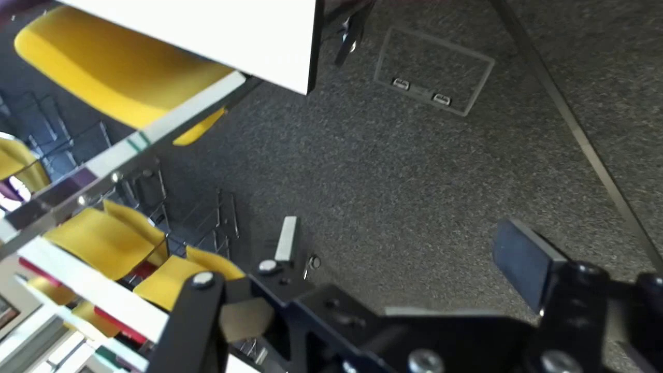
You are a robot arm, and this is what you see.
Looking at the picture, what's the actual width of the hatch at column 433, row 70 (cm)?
20.8 cm
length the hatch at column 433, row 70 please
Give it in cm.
35.4 cm
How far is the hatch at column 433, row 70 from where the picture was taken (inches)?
45.5 in
